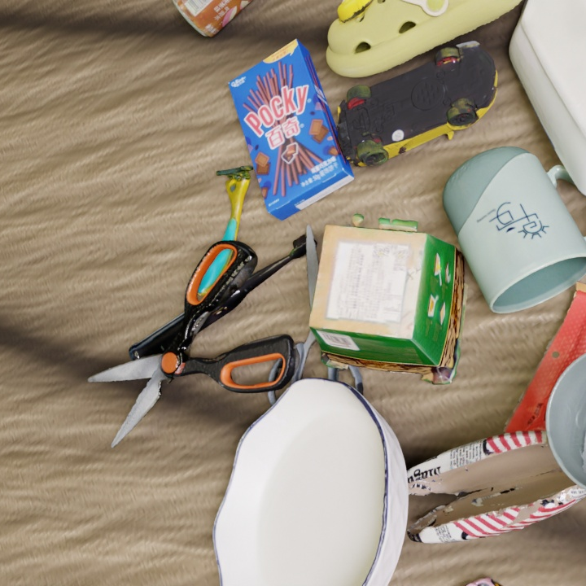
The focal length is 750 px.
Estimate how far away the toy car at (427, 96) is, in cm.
64.8
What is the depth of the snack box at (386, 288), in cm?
57.7
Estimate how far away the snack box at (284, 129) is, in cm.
71.1
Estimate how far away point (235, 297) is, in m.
0.688
